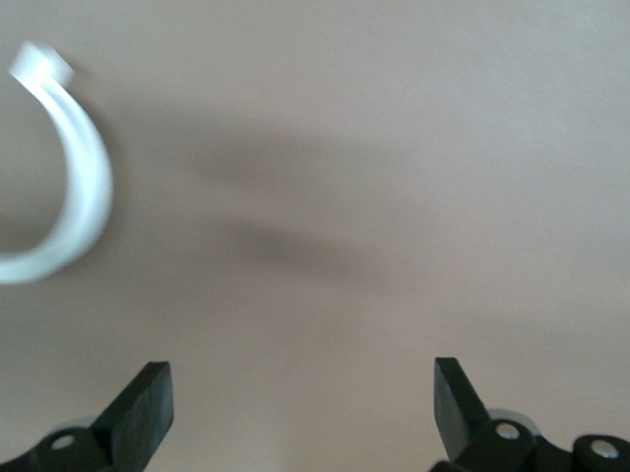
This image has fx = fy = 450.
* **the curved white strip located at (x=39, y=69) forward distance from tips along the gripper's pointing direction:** 5.9in
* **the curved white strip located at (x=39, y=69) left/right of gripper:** left
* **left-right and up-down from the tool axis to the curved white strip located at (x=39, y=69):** left by 7.5in, then up by 5.5in
